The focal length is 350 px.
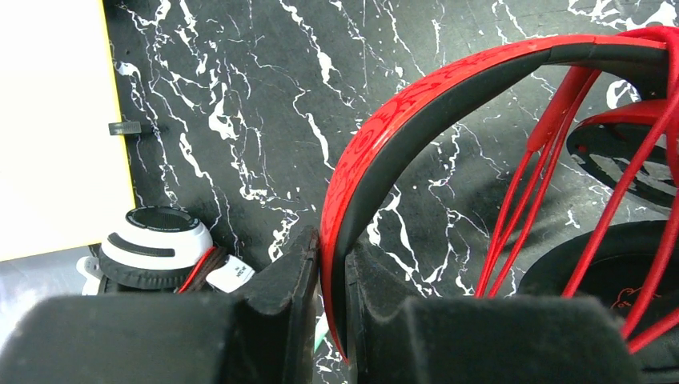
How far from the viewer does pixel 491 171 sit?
0.286m

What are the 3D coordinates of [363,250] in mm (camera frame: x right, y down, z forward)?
(10, 18, 113)

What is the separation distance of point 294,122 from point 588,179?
252mm

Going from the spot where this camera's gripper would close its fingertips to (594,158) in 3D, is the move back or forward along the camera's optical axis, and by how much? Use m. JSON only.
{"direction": "forward", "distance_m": 0.019}

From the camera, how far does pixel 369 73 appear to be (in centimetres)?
30.7

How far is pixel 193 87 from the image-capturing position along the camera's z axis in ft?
1.200

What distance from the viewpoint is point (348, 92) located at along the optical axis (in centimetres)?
31.5

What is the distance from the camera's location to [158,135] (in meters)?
0.388

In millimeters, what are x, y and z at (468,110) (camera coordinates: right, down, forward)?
(44, -27, 111)

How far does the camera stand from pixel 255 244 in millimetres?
366

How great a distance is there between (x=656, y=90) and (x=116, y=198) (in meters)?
0.433

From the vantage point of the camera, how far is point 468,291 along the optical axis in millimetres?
303

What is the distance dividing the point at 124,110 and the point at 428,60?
1.120 feet

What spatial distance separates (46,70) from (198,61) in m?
0.145

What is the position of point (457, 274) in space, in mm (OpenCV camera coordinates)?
(110, 70, 305)

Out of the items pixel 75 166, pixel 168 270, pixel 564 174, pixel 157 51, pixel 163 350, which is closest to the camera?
pixel 163 350

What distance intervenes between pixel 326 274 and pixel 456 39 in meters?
0.250

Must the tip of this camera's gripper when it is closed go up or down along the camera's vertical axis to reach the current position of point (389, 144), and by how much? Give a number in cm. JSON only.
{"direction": "up", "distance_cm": 3.3}

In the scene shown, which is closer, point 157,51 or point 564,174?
point 564,174

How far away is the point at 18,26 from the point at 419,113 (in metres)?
0.416

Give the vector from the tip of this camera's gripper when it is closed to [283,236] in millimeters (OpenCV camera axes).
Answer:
(-49, 24, 205)

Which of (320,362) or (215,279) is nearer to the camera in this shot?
(215,279)

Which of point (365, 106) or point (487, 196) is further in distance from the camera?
point (365, 106)

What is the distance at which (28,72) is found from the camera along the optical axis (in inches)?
12.97

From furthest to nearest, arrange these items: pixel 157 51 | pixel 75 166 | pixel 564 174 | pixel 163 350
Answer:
pixel 157 51 > pixel 75 166 > pixel 564 174 > pixel 163 350

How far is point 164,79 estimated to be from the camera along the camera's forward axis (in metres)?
0.376

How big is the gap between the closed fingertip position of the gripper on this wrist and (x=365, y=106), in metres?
0.192
